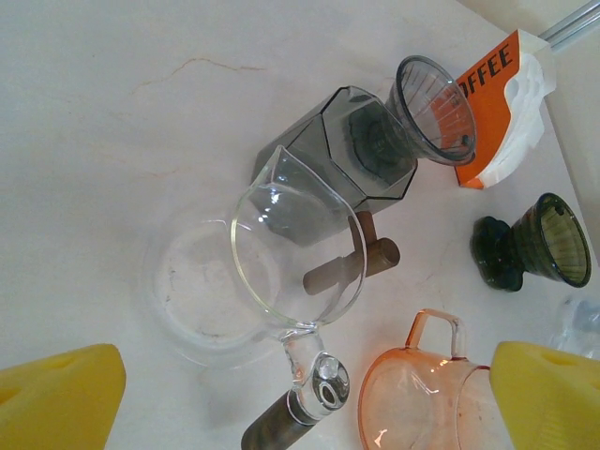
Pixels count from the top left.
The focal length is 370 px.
| fingers-to-orange filter pack at <511, 104> vertical offset, tool frame (centimeters; use signs: + is down) | -1.8 |
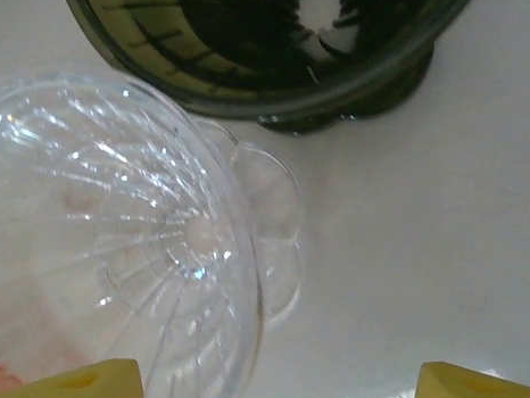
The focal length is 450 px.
| fingers-to-green dripper at <275, 30> vertical offset, tool frame (centimeters; positive means down) | -6.2 |
